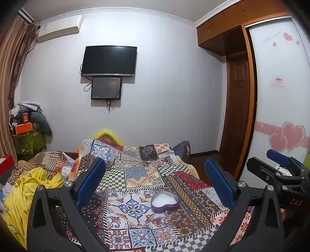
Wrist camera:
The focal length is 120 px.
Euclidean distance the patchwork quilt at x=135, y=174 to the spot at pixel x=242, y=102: 2.0 meters
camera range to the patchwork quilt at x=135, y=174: 0.5 meters
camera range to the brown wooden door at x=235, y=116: 1.8 meters
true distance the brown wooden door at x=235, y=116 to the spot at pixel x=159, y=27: 2.0 meters
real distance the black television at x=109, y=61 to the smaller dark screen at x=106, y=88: 0.4 meters
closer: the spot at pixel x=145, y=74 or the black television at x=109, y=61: the black television at x=109, y=61
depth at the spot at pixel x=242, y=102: 1.6 meters
